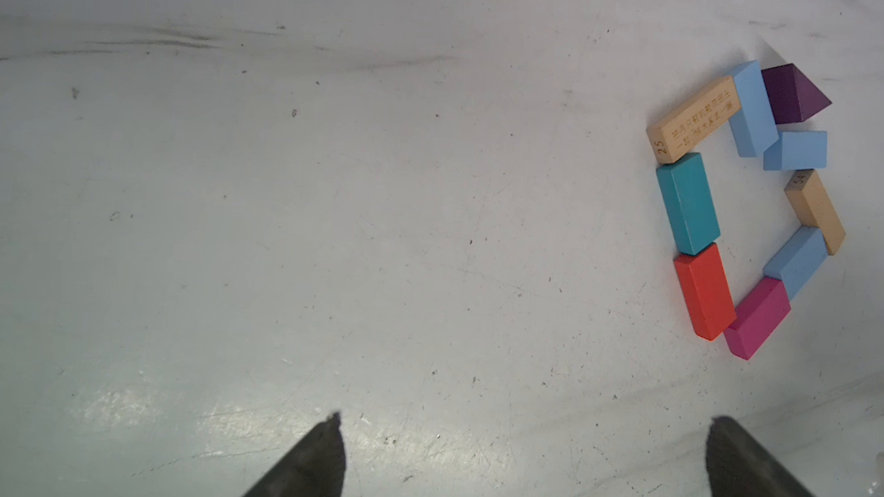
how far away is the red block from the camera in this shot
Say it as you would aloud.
Thirty centimetres.
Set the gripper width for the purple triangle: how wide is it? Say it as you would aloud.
Three centimetres.
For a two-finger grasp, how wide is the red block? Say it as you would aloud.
Three centimetres.
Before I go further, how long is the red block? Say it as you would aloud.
Six centimetres.
